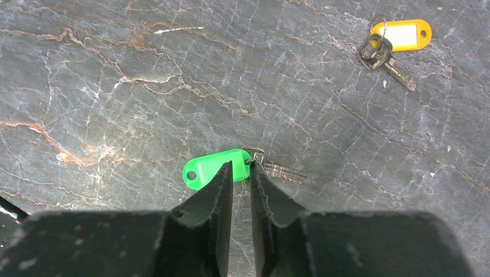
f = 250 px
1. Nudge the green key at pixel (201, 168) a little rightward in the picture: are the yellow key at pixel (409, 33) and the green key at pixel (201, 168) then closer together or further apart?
closer together
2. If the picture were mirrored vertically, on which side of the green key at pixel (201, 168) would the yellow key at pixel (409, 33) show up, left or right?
right
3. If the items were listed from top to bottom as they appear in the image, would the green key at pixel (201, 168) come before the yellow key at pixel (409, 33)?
no
